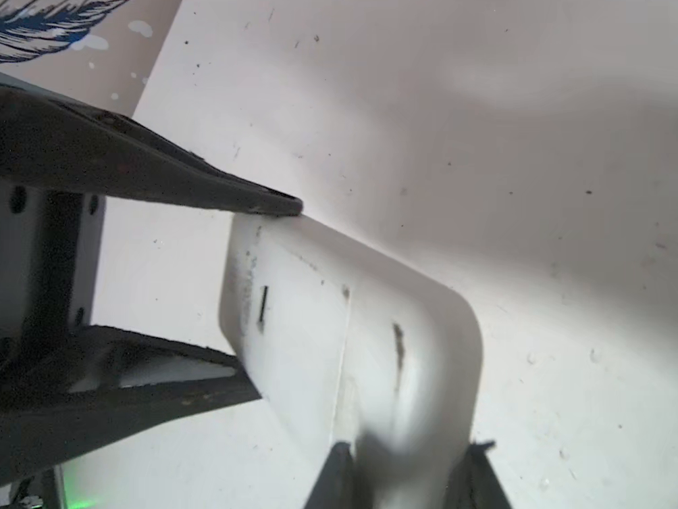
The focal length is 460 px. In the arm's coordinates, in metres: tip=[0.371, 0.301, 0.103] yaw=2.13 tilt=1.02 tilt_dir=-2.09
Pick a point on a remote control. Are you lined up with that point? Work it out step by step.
Remote control: pixel (378, 326)
Going straight down, the gripper lands at: (403, 465)
Gap right in the image: about 0.003 m
Gap up in the image: about 0.025 m
Image right, in the arm's axes = (cos(yaw), sin(yaw)) = (cos(2.13), sin(2.13)) = (-0.531, 0.848)
Image up, in the arm's axes = (-sin(yaw), cos(yaw)) = (-0.848, -0.531)
Move = gap right * image right + gap up * image up = 0.003 * (-0.531, 0.848) + 0.025 * (-0.848, -0.531) = (-0.023, -0.011) m
New position = tip + move = (0.371, 0.301) + (-0.023, -0.011) = (0.348, 0.290) m
Distance to move = sqrt((-0.023)^2 + (-0.011)^2) = 0.025 m
Lined up (within 0.02 m)? 0.025 >= 0.02, so no
